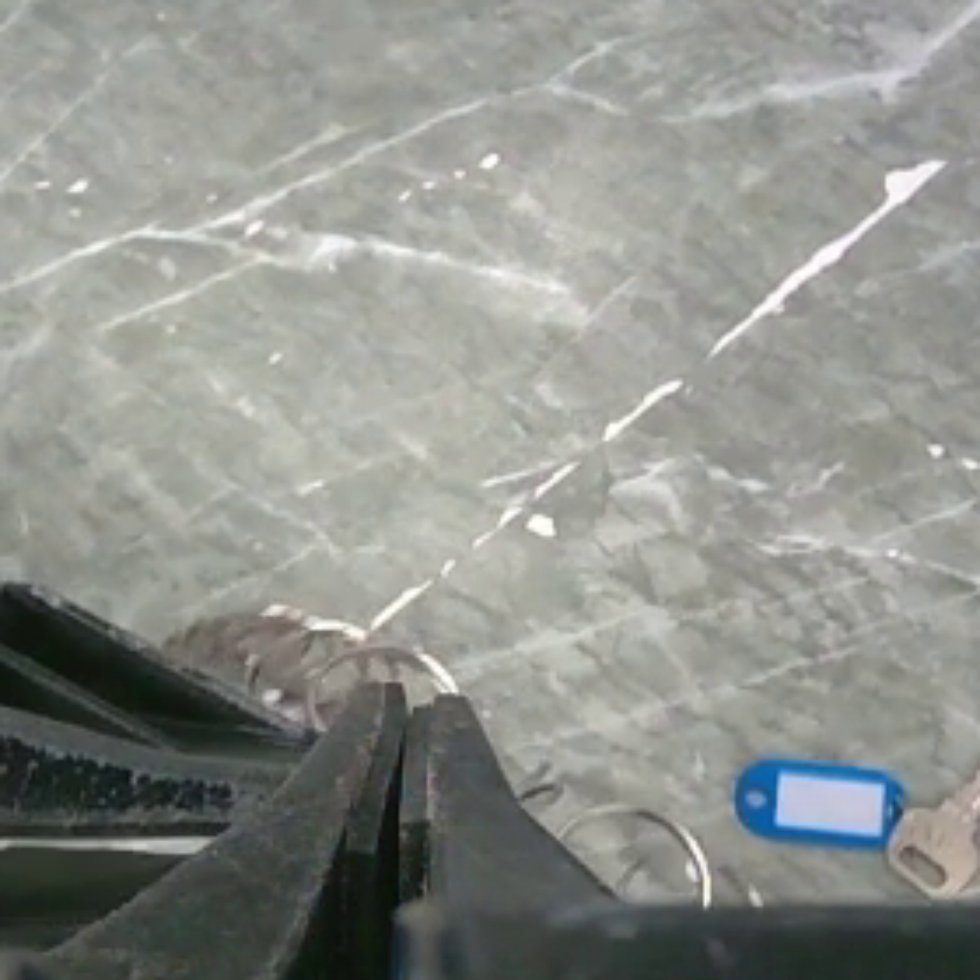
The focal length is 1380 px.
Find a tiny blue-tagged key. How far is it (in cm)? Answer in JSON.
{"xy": [834, 803], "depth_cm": 39.1}
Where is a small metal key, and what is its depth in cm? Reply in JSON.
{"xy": [936, 838], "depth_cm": 38.6}
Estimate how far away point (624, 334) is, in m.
0.44
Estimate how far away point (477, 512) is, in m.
0.43
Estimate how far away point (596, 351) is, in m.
0.44
